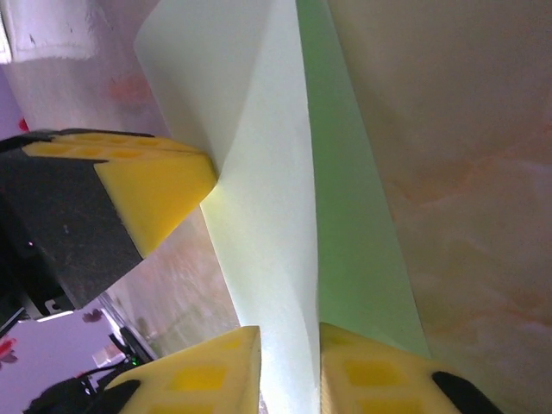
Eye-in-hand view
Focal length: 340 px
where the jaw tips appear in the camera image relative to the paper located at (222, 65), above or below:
Below.
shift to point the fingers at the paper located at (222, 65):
Left by 1.9 centimeters; up by 6.9 centimeters.
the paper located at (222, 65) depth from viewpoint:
10.6 centimeters.
